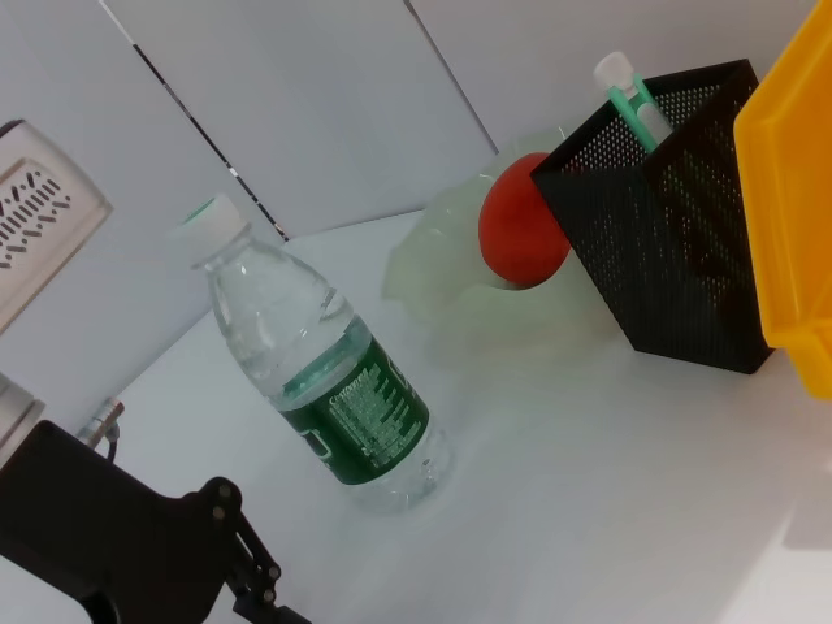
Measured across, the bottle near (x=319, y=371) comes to 6.0 cm.
